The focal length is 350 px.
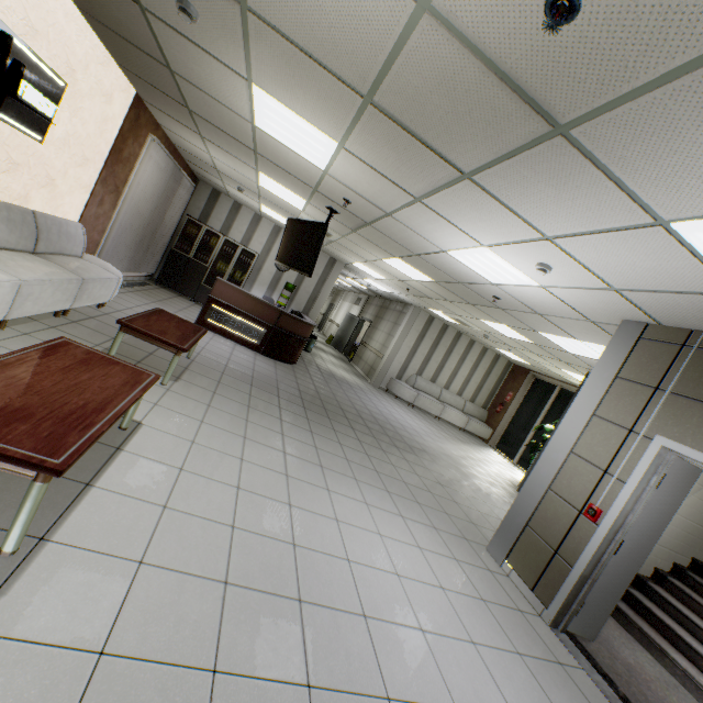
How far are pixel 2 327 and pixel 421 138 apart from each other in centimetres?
442

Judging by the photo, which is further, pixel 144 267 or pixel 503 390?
pixel 503 390

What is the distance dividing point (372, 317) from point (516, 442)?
781cm

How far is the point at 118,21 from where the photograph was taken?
351 cm

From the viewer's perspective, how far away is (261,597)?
2168 mm

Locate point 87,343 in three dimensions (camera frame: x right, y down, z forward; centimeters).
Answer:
(-322, -10, 429)

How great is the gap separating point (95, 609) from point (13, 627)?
0.94ft

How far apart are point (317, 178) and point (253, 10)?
2.55 meters

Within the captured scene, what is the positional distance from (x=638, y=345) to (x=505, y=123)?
3154mm

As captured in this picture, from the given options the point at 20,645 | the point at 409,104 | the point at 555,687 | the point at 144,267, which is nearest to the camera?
the point at 20,645

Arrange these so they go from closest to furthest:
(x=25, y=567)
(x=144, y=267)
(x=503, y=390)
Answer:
1. (x=25, y=567)
2. (x=144, y=267)
3. (x=503, y=390)

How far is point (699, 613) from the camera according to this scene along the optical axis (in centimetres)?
444

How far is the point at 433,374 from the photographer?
531 inches

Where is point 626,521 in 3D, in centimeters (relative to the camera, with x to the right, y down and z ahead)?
(267, 165, 342)

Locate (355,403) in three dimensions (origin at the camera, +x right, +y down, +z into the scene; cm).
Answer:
(9, 128, 862)

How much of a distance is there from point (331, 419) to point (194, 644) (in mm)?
4701

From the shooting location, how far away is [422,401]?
1260 cm

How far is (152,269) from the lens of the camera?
9.82 metres

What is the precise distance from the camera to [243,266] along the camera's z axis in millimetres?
11070

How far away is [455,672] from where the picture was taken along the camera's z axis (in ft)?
7.76

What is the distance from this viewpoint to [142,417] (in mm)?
3359

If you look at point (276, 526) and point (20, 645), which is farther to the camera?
point (276, 526)

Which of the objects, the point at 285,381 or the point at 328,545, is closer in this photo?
the point at 328,545
